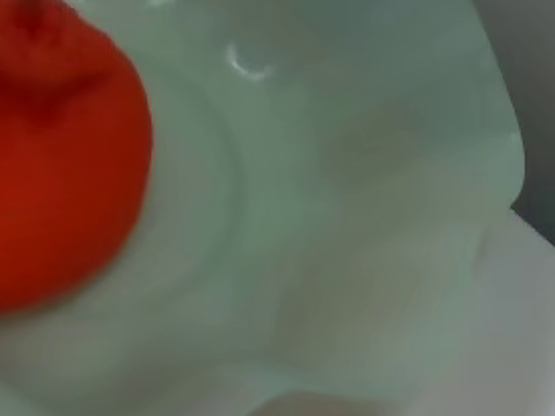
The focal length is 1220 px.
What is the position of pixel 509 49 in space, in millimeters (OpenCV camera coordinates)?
(76, -52, 393)

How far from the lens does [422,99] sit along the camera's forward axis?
343 millimetres

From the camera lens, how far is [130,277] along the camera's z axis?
331mm

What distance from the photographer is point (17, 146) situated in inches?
11.24

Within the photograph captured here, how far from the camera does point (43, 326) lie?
31.7 centimetres

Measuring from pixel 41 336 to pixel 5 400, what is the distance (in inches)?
2.09

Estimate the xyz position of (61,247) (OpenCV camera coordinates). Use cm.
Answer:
(-5.2, 0.9, 29.8)

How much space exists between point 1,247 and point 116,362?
0.157 ft

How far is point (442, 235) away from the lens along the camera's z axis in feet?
1.006

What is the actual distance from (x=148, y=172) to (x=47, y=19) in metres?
0.060

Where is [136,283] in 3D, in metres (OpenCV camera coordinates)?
(-0.038, 0.020, 0.331)

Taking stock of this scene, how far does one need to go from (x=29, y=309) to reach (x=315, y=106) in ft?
0.346

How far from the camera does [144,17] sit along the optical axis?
37.7 cm

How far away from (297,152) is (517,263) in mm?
76

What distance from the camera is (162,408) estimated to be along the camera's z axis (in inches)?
11.38

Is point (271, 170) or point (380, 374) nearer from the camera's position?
point (380, 374)

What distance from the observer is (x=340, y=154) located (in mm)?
358

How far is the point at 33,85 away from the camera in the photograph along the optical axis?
0.281 metres

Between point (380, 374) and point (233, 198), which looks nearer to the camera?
point (380, 374)

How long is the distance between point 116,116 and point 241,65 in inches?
3.14

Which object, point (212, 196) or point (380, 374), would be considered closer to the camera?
point (380, 374)
